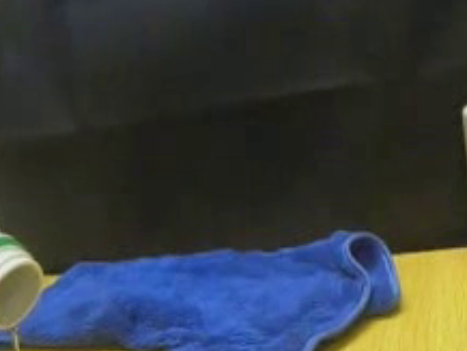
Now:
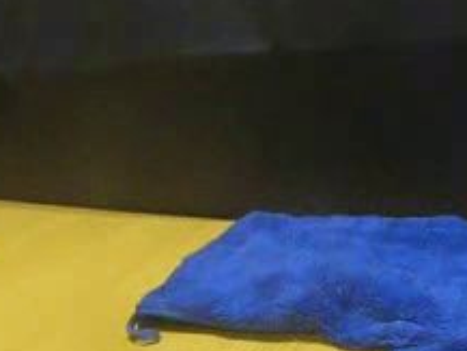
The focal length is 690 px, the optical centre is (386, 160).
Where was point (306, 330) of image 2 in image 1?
[108, 341]
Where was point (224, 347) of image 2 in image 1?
out of view
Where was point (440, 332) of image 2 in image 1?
[201, 332]
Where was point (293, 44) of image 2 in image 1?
[95, 121]
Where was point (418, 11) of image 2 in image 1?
[186, 86]
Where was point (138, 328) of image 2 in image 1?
out of view
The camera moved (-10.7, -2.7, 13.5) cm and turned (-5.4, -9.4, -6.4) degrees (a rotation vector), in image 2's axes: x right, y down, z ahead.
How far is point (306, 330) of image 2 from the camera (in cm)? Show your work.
Same point in image 1: (108, 341)
Lens distortion: too large to triangulate
Depth by eye ≈ 45.4 cm
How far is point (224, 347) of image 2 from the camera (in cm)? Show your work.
Same point in image 1: out of view, so can't triangulate
Depth by eye ≈ 44.1 cm
